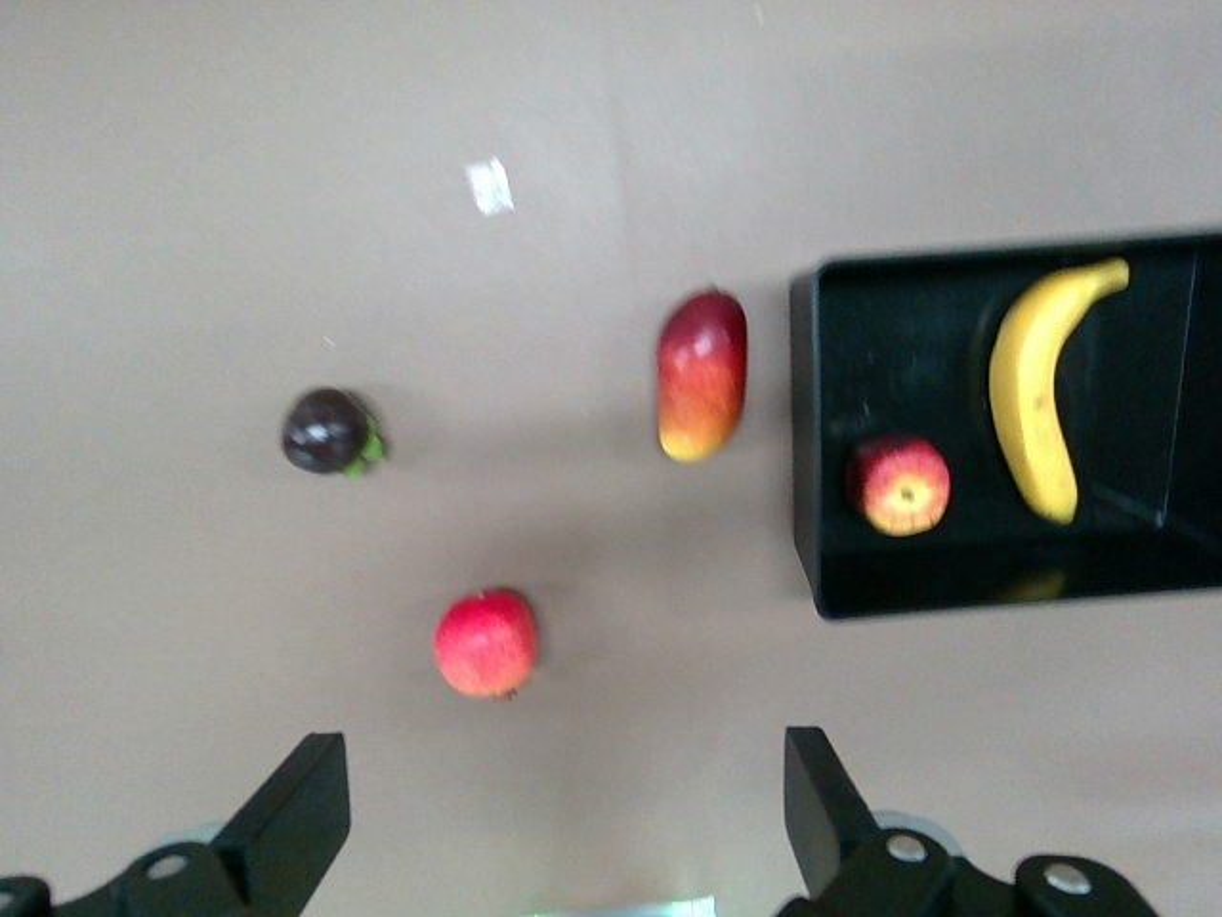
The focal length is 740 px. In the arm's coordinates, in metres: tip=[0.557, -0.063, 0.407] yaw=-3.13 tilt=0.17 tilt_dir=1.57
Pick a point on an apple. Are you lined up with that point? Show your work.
Apple: pixel (898, 476)
Spot straight below the gripper: (603, 411)
Gap right in the image: about 0.205 m
Gap up in the image: about -0.039 m
Image right, in the arm's axes = (cos(yaw), sin(yaw)) = (cos(-3.13), sin(-3.13)) = (-1.000, -0.012)
Image up, in the arm's axes = (-sin(yaw), cos(yaw)) = (0.012, -1.000)
Move = gap right * image right + gap up * image up = 0.205 * (-1.000, -0.012) + (-0.039) * (0.012, -1.000) = (-0.205, 0.037) m
Goal = tip + move = (0.557, -0.063) + (-0.205, 0.037) = (0.352, -0.026) m
Length of the move = sqrt((-0.205)^2 + 0.037^2) = 0.208 m
Lined up (within 0.02 m)? 0.208 >= 0.02, so no
